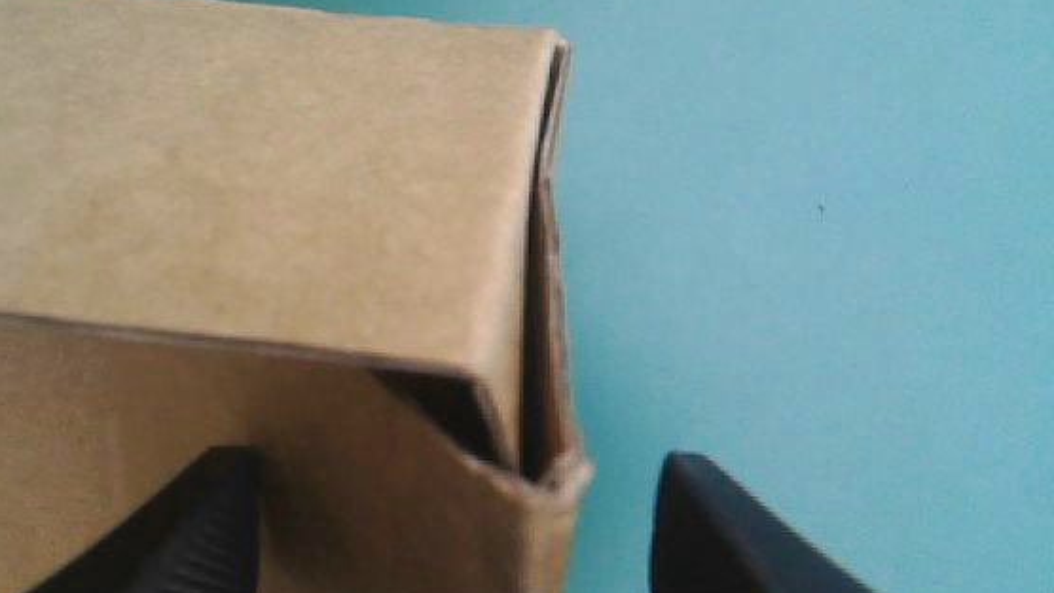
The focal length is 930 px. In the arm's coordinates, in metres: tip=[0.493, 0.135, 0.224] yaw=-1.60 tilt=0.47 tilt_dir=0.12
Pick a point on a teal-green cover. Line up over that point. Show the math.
Teal-green cover: pixel (827, 146)
Spot straight below the gripper: (484, 439)
Gap right in the picture ≈ 0.091 m
Gap up in the picture ≈ 0.082 m
Picture right, in the arm's axes = (cos(yaw), sin(yaw)) = (cos(-1.60), sin(-1.60)) = (-0.029, -1.000)
Picture up, in the arm's axes = (-sin(yaw), cos(yaw)) = (1.000, -0.029)
Move = gap right × picture right + gap up × picture up = 0.091 × (-0.029, -1.000) + 0.082 × (1.000, -0.029) = (0.079, -0.093) m
New position = tip + move = (0.493, 0.135) + (0.079, -0.093) = (0.572, 0.042) m
Length of the move = √(0.079² + (-0.093)²) = 0.122 m
Already lined up (within 0.02 m)? 0.122 ≥ 0.02, so no
